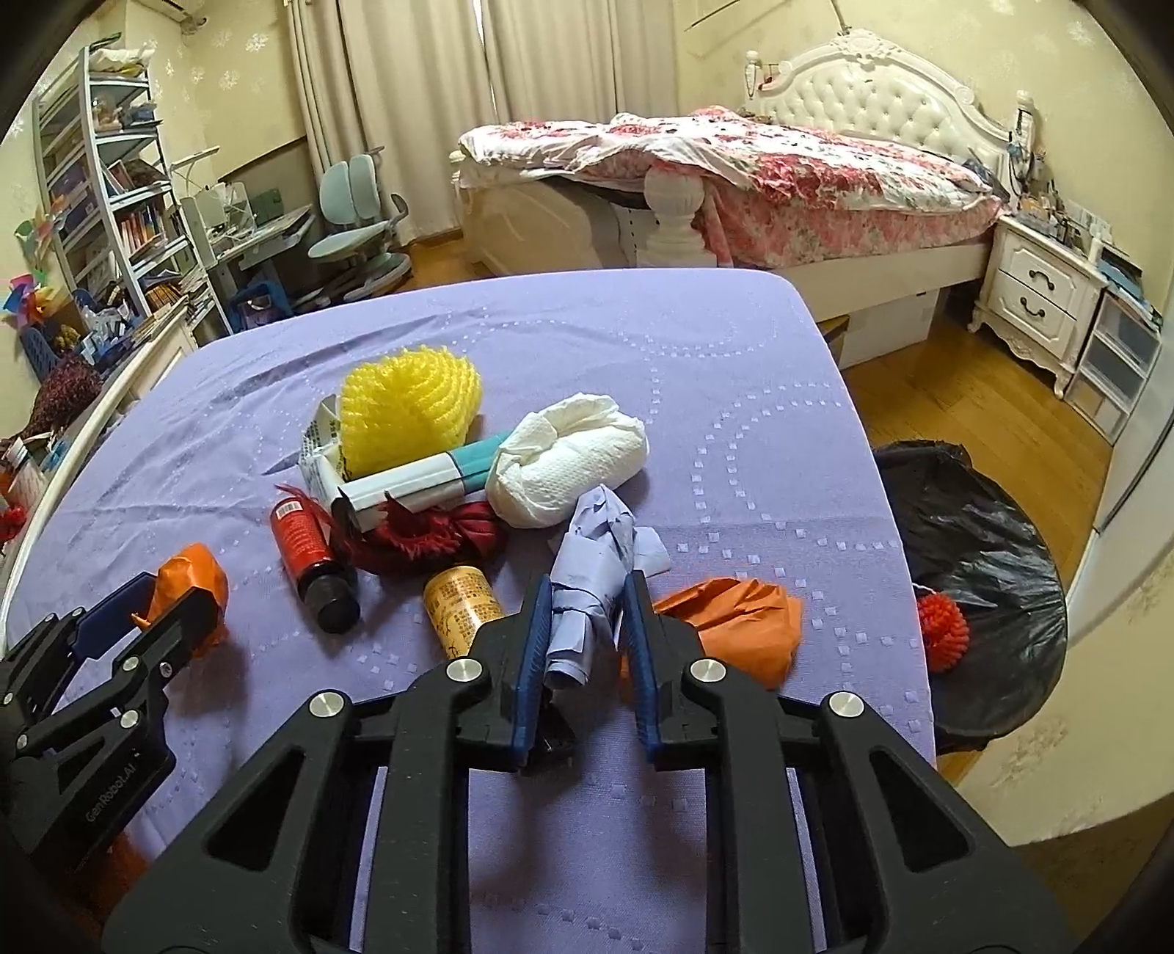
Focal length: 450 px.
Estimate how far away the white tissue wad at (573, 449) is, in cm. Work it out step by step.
Physical span ≈ 6.1 cm
Edges: (489, 502), (628, 416)
Span in pixels = √((628 - 489)² + (502 - 416)²) = 163 px
Distance from the camera = focal length × physical span / span in pixels = 450 × 6.1 / 163 = 16.8 cm
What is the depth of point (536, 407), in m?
0.230
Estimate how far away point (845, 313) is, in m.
0.971
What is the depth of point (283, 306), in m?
1.564
